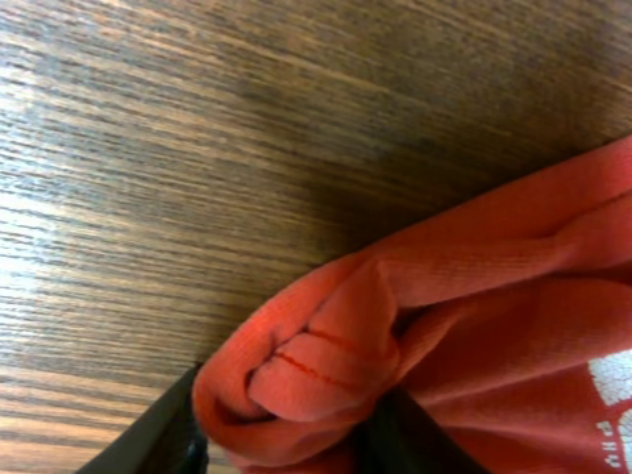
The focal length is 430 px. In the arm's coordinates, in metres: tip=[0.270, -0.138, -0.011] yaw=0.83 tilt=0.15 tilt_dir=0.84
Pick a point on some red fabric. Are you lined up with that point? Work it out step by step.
Red fabric: at (523, 308)
Where the gripper would land: (284, 389)
Gap right in the picture ~ 0.051 m
Gap up in the picture ~ 0.020 m
Picture right, in the arm's axes = (cos(yaw), sin(yaw)) = (cos(0.83), sin(0.83)) = (0.675, 0.738)
Picture up, in the arm's axes = (-sin(yaw), cos(yaw)) = (-0.738, 0.675)
Move = gap right * picture right + gap up * picture up = 0.051 * (0.675, 0.738) + 0.020 * (-0.738, 0.675) = (0.020, 0.051) m
New position = tip + move = (0.270, -0.138) + (0.020, 0.051) = (0.290, -0.087) m
Length of the move = sqrt(0.020**2 + 0.051**2) = 0.055 m
Lined up (within 0.02 m)? 0.055 >= 0.02, so no
